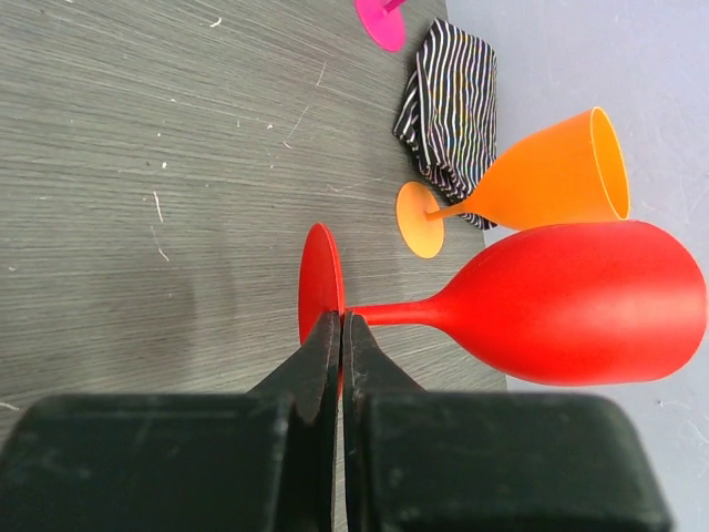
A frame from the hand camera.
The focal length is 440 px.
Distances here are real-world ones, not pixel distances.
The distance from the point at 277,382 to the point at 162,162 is 7.8in.
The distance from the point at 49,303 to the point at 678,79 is 21.8in.
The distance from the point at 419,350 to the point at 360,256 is 4.1in.
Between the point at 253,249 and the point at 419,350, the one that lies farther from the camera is the point at 419,350.
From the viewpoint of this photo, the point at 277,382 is 3.4in away.
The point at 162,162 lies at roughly 9.5in from the camera.
